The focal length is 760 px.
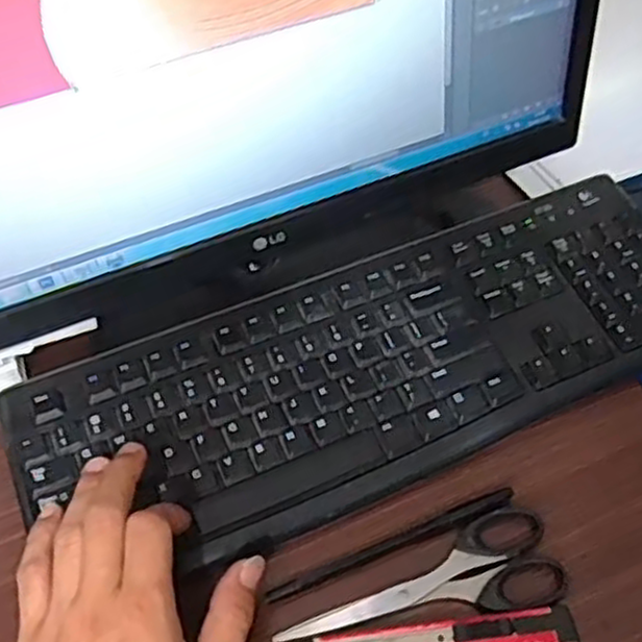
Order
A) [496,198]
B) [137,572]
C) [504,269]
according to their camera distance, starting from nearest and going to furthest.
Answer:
[137,572] < [504,269] < [496,198]

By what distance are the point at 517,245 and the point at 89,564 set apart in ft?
1.094

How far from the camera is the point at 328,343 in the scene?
0.475 meters

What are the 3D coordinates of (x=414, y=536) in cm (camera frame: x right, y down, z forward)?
(5.2, 12.0, 41.4)

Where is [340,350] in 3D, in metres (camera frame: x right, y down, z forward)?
(0.012, 0.019, 0.473)

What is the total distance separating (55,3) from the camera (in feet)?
1.096

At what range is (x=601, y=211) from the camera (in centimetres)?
53.5

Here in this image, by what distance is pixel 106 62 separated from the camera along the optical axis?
0.359 metres

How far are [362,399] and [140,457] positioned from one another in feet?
0.434

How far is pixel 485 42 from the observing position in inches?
16.86

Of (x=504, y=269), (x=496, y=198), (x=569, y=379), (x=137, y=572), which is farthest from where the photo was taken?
(x=496, y=198)

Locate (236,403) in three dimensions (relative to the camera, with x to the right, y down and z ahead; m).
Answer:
(-0.050, 0.050, 0.454)

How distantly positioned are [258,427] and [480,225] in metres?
0.211

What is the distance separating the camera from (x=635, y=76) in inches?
27.11

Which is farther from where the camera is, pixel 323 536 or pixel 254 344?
pixel 254 344

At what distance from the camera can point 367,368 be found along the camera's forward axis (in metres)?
0.465

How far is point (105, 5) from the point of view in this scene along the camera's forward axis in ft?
1.124

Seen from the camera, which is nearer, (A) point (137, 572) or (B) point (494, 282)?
(A) point (137, 572)

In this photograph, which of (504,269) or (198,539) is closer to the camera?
(198,539)

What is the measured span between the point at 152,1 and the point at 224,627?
288mm

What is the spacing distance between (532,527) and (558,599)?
4.3 cm

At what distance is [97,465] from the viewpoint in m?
0.401

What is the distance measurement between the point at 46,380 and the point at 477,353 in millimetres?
265
